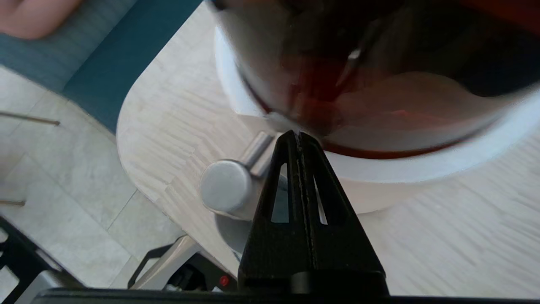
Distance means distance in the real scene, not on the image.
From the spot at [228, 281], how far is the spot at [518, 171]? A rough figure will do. 803 mm
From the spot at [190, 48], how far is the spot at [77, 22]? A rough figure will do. 716 mm
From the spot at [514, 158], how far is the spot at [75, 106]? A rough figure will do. 1926 mm
